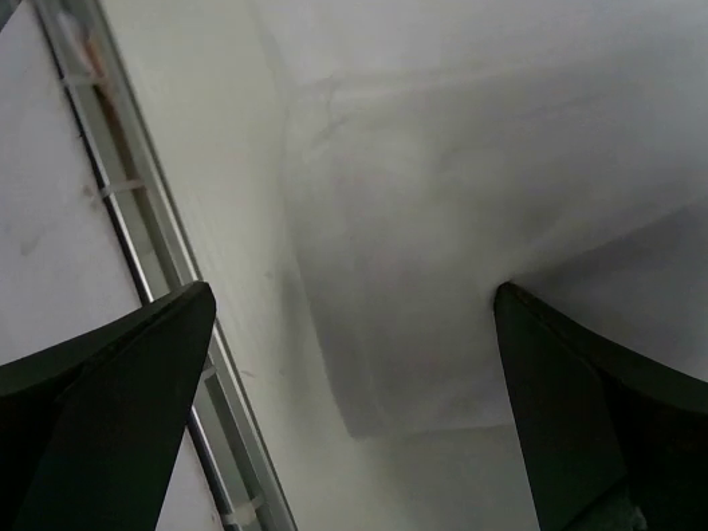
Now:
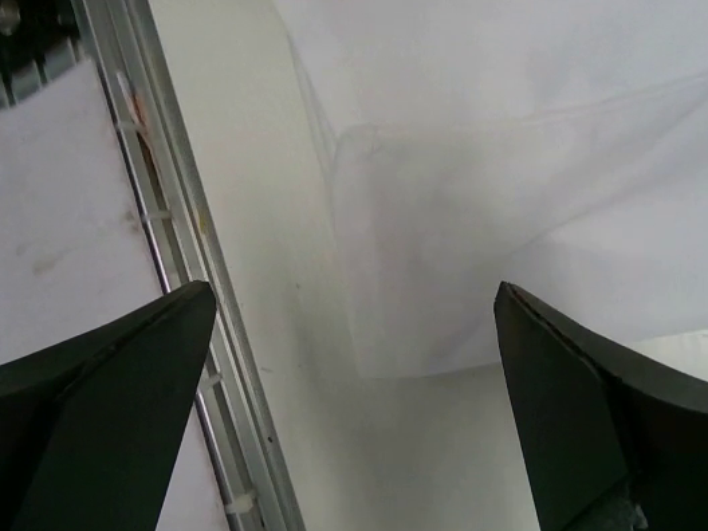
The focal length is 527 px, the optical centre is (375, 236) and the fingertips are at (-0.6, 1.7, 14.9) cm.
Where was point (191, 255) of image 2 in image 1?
[168, 231]
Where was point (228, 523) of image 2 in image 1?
out of view
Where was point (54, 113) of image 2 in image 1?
[6, 71]
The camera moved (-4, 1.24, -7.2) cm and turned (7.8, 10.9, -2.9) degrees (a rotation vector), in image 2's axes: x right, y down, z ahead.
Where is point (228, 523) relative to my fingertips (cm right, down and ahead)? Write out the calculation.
Match in image 1: out of view, so can't triangulate
Depth by eye: about 26.9 cm
Right of the camera: about -7.6 cm
Down from the camera: about 14.9 cm
From the fingertips = (right, down, depth) - fingertips = (-7.6, 14.9, 26.9) - (-0.6, 1.7, 14.9) = (-7.0, 13.2, 12.0) cm
Between the fingers? no
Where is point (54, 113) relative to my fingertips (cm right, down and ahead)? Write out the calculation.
Match in image 1: (6, 71)
Lens distortion: small
With the camera's turn undone = (6, 71) rotated by (-7.8, -10.9, 2.9) degrees = (-140, 103)
Shift in x = -140 - 54 = -194 px
Pixels from centre = -140 - 375 = -515 px
Depth = (focal length * move right - pixels from centre * move ahead) / shift = (527 * (-4) - (-515) * (-7.2)) / (-194) = (-2108 - 3708) / (-194) = -5816 / (-194) = 30.0 cm
Right of the camera: about -18.6 cm
Down from the camera: about -7.1 cm
From the fingertips = (right, down, depth) - fingertips = (-18.6, -7.1, 30.0) - (-0.6, 1.7, 14.9) = (-18.0, -8.8, 15.1) cm
Between the fingers? no
